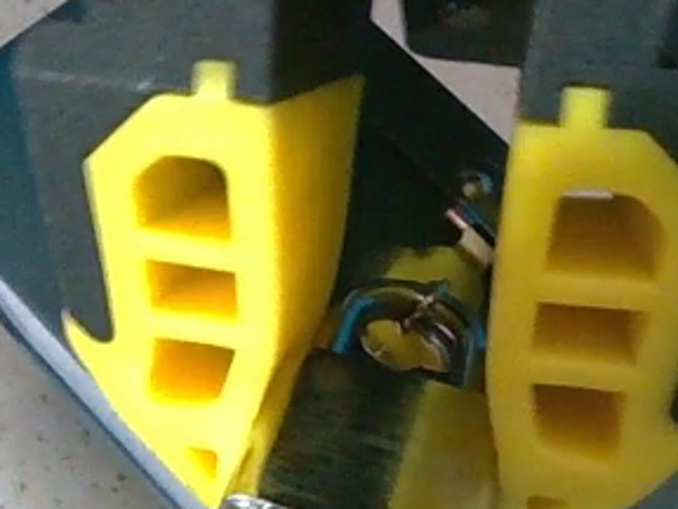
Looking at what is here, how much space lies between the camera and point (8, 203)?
0.14 m

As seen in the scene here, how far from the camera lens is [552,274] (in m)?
0.09

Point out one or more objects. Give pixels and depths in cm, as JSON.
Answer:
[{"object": "padlock", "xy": [351, 437], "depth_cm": 10.0}]

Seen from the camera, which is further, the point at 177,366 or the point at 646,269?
the point at 177,366

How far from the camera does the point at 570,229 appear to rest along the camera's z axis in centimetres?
8.9

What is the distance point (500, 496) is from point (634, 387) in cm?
2.2

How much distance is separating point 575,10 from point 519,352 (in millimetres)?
36

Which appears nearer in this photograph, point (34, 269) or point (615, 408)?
point (615, 408)

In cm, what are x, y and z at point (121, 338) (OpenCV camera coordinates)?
(-2.4, 0.9, 10.3)

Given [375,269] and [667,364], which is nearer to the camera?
[667,364]

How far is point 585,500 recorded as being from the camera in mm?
105

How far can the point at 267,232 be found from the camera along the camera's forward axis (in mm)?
91

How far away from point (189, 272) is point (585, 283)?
43 mm

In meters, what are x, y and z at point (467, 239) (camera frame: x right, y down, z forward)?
(0.017, -0.002, 0.125)

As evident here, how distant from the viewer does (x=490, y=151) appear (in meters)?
0.13

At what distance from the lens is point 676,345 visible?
9.0 cm

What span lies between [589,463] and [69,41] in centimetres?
6.9

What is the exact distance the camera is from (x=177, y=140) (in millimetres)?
87
